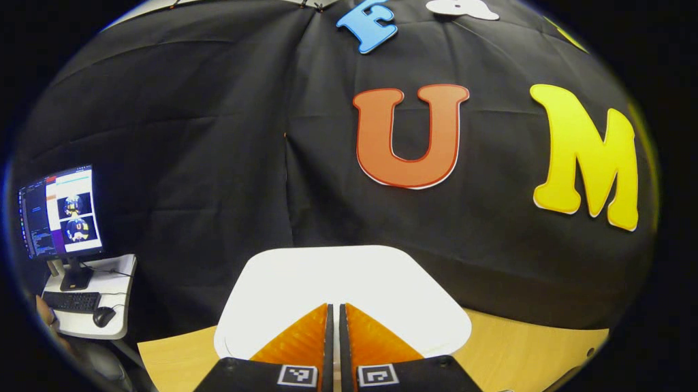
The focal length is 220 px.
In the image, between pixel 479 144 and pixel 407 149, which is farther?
pixel 407 149

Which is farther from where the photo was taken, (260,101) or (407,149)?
(260,101)

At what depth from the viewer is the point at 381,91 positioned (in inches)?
20.34

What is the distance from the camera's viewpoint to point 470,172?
0.413 meters

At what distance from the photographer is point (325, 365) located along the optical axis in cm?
6.4

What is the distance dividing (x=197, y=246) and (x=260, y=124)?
522mm

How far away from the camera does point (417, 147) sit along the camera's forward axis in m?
0.486

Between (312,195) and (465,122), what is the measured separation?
1.691 ft

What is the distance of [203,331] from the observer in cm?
32.5

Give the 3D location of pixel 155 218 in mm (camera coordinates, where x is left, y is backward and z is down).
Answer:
(659, -523, 62)

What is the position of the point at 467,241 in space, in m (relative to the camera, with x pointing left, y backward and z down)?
(-0.271, -0.432, 0.111)

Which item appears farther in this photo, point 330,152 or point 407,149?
point 330,152

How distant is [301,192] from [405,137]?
0.394 m

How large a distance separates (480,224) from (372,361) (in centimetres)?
44.1

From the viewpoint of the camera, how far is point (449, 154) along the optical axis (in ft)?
1.441

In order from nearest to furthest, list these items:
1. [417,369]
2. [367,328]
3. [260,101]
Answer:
[417,369], [367,328], [260,101]

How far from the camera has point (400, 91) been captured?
48.4 cm

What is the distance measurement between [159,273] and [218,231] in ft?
1.113

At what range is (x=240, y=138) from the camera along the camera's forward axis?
24.54 inches

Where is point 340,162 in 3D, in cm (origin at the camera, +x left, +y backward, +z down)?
(2.3, -61.5, -10.8)

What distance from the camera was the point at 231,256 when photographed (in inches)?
26.55

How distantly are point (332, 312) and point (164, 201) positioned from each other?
731 mm

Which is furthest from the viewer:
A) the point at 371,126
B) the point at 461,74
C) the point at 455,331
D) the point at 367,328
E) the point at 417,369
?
the point at 371,126
